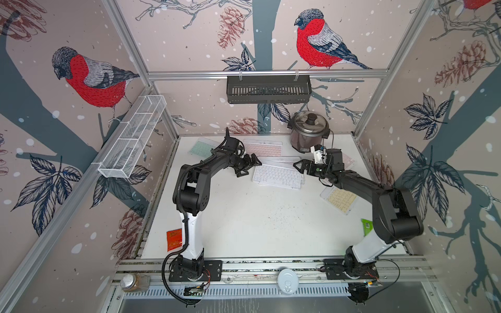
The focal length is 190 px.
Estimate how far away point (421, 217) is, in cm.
77.3
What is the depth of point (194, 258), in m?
0.64
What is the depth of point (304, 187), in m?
1.00
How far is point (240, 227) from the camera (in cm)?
86.6
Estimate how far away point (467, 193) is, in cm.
59.1
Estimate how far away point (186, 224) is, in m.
0.58
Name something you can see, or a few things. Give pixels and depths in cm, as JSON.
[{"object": "yellow keyboard", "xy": [290, 178], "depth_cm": 100.1}, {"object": "black hanging basket", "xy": [241, 89], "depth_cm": 95.6}, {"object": "aluminium front rail", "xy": [422, 271], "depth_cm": 74.8}, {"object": "white round cap", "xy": [288, 279], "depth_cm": 68.0}]
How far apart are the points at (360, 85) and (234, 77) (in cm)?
67.0
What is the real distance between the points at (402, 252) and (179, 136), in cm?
133.4
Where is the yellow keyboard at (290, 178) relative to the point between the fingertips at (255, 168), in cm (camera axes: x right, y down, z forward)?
18.2, 5.5, 1.0
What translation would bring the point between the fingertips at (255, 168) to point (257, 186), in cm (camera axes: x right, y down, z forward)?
1.2, 9.8, 1.2
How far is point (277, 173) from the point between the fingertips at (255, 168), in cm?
12.0
